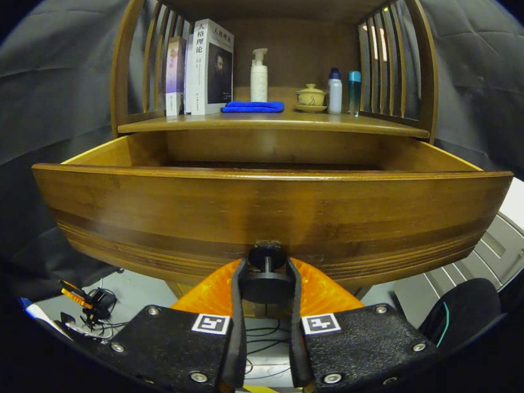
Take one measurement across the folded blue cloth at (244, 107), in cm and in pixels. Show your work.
True size ≈ 14.4 cm
Opposite edges: (222, 107), (284, 107)
Size in the image = 284 - 222 = 62 px
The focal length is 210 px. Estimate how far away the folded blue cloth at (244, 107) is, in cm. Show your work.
Distance from the camera = focal length * true size / size in the image = 210 * 14.4 / 62 = 48.8 cm
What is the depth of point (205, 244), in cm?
14.6
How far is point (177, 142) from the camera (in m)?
0.433
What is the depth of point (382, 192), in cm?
12.5
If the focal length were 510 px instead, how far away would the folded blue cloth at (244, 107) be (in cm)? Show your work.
Distance from the camera = focal length * true size / size in the image = 510 * 14.4 / 62 = 118.5 cm
